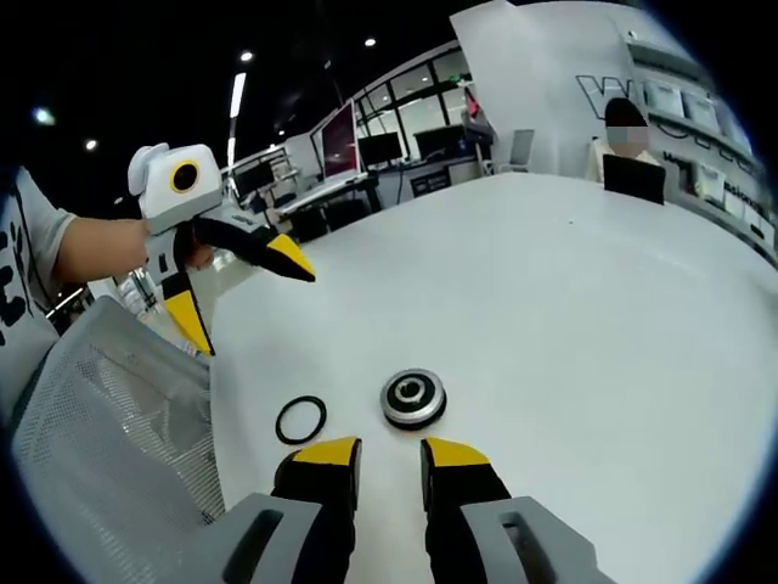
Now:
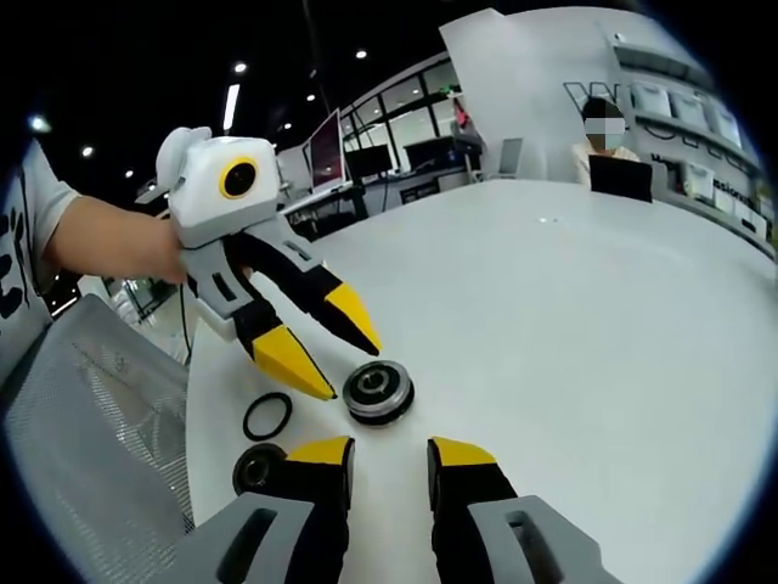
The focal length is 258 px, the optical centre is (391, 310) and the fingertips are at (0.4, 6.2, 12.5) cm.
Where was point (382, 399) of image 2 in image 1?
[418, 407]
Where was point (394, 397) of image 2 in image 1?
[430, 405]
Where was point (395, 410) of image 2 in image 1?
[430, 417]
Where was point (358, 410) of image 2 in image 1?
[394, 417]
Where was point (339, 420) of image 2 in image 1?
[378, 426]
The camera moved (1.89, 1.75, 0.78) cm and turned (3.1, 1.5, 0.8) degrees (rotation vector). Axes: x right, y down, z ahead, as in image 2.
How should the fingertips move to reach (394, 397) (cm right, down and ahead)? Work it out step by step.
Match in image 1: (430, 405)
Lens distortion: too large to triangulate
Depth by eye ≈ 13.7 cm
Right of the camera ≈ 0.2 cm
Down from the camera ≈ 4.8 cm
Offset = (right, down, depth) - fingertips = (0.2, 4.8, 13.7) - (0.4, 6.2, 12.5) = (-0.2, -1.4, 1.2) cm
Would closing now pinch that exact spot? maybe
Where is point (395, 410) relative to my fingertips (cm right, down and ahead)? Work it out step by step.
Match in image 1: (430, 417)
Lens distortion: too large to triangulate
Depth by eye ≈ 13.5 cm
Right of the camera ≈ 0.2 cm
Down from the camera ≈ 5.5 cm
Offset = (right, down, depth) - fingertips = (0.2, 5.5, 13.5) - (0.4, 6.2, 12.5) = (-0.2, -0.7, 1.0) cm
Would closing now pinch that exact spot? maybe
